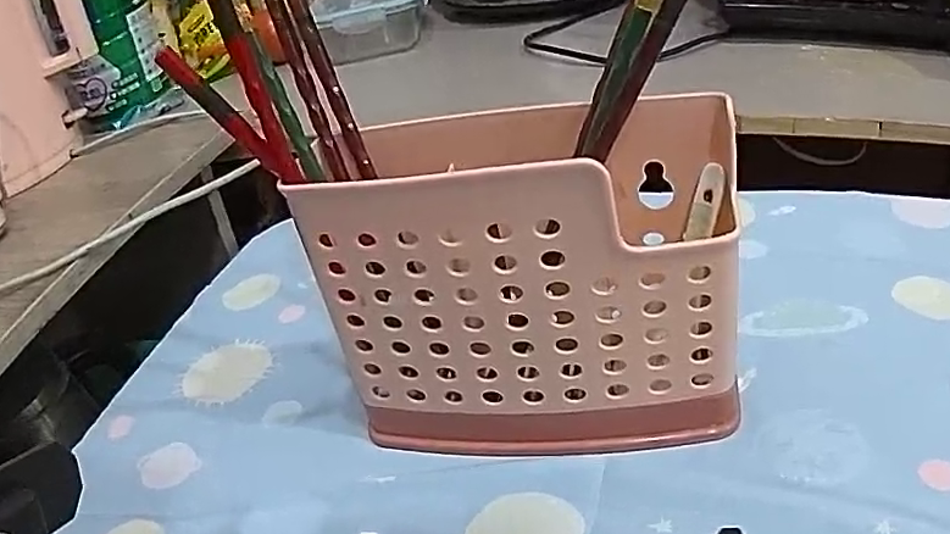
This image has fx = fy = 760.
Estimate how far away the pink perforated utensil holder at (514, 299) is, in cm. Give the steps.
True span ≈ 17.9 cm
Opposite edges: (325, 301), (738, 264)
Apparent span = √((738 - 325)² + (301 - 264)²) = 415 px
Distance from the camera = focal length · true span / apparent span = 760 · 17.9 / 415 = 32.8 cm
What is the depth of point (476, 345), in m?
0.33
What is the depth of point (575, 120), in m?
0.32
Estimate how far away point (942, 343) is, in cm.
37.8
